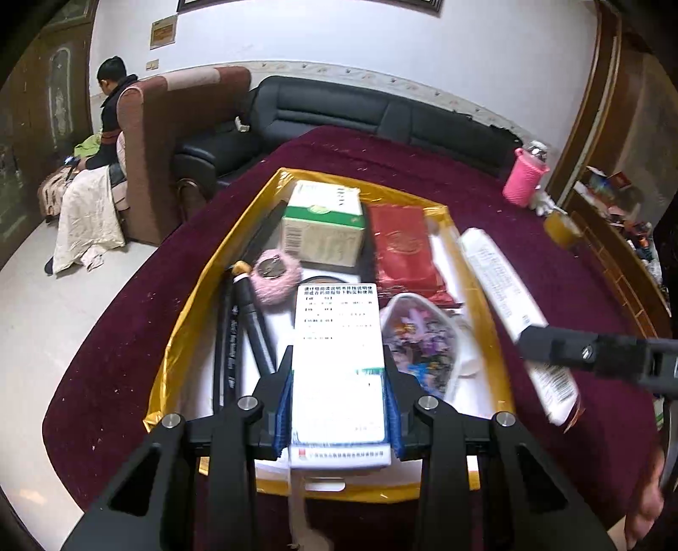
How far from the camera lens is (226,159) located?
1.094 meters

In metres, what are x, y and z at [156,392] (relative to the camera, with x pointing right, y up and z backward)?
(-0.100, -0.063, -0.107)

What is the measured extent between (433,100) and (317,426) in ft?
6.121

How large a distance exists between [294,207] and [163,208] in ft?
4.247

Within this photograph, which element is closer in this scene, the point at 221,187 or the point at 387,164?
the point at 387,164

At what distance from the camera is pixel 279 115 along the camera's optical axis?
1330mm

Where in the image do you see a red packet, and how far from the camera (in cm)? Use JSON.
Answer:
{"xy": [402, 250], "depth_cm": 25.1}

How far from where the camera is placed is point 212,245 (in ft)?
0.799

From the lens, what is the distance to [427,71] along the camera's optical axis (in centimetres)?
123.0

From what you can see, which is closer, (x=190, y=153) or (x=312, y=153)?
(x=312, y=153)

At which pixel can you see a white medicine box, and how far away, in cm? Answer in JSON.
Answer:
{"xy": [337, 360], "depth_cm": 9.6}

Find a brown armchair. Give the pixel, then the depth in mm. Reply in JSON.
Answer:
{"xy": [178, 139], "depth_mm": 999}

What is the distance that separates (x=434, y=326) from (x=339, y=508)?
0.142 meters

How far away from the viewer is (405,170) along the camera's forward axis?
50.9 centimetres

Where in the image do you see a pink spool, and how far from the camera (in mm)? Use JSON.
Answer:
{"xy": [524, 180], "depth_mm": 504}

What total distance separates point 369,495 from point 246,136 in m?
1.554

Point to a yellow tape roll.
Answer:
[563, 230]

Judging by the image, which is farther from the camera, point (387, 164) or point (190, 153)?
point (190, 153)

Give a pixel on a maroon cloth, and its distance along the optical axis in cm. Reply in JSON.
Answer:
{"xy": [530, 237], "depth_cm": 43.6}

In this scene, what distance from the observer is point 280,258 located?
0.212 metres

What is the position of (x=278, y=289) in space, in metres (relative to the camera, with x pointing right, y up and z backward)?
(-0.045, -0.010, -0.193)

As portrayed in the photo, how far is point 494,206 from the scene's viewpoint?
1.623 feet

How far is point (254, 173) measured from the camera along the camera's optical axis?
371 millimetres
